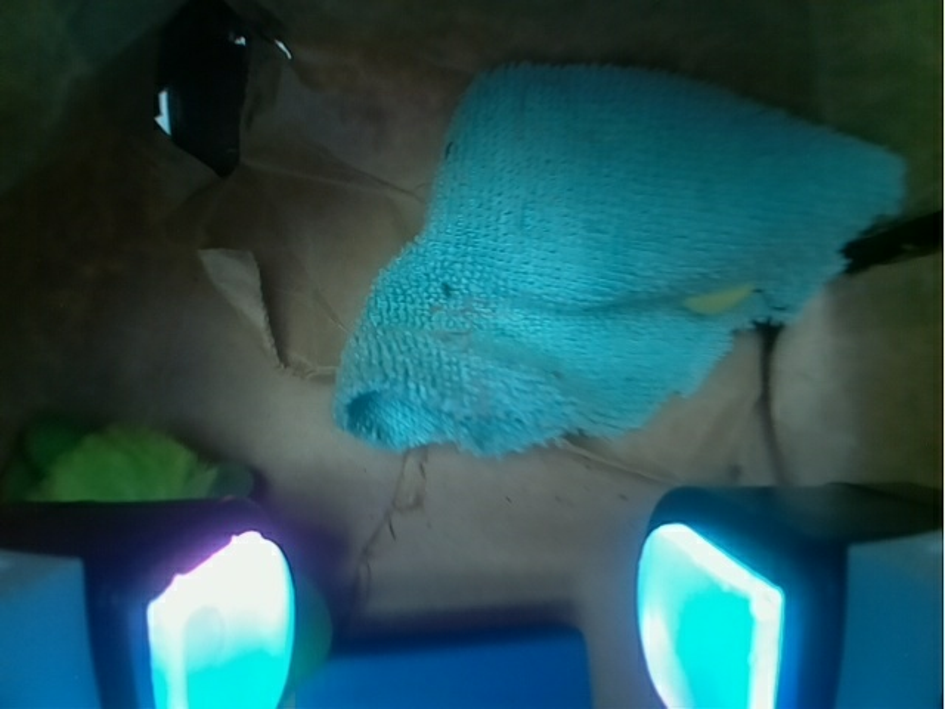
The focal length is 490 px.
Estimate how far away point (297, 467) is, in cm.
12.2
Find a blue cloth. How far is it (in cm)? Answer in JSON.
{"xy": [606, 259], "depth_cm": 10.9}
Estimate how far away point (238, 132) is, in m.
0.12
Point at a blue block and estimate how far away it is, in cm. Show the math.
Pixel: (451, 669)
Edges: (325, 666), (588, 666)
Apparent size = 588 - 325 = 263 px
Actual size ~ 5.5 cm
Distance from the camera = focal length * actual size / apparent size = 490 * 5.5 / 263 = 10.2 cm
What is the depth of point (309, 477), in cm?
12.3
